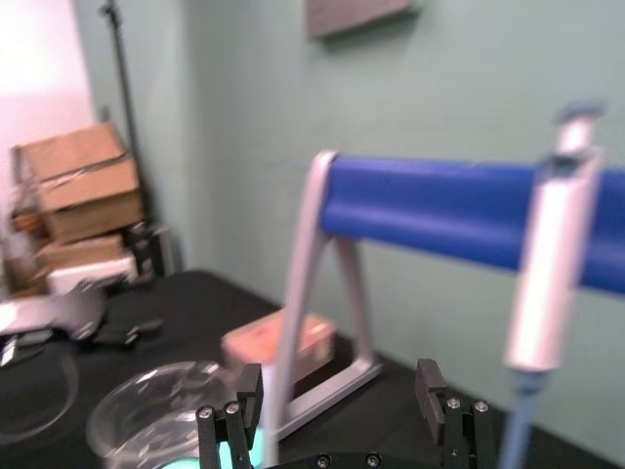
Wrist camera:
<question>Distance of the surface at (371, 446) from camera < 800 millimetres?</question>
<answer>yes</answer>
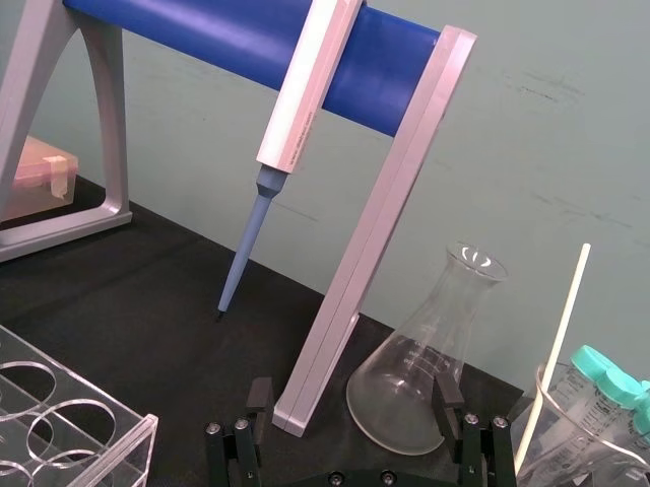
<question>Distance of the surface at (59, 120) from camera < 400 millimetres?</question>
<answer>no</answer>
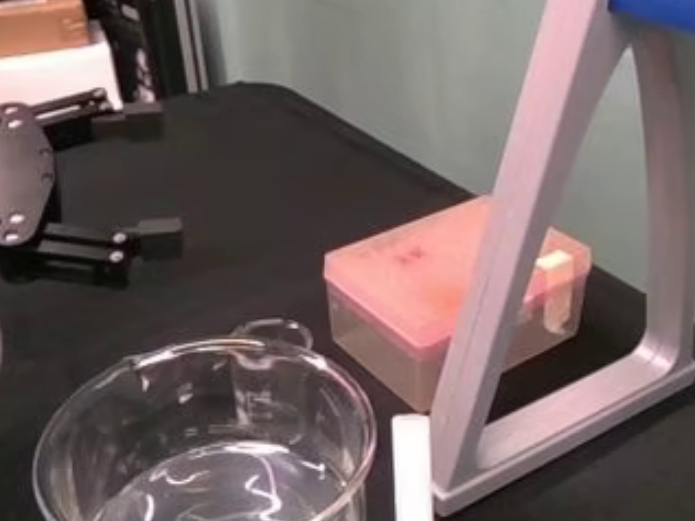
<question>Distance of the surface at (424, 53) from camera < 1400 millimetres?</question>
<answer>yes</answer>
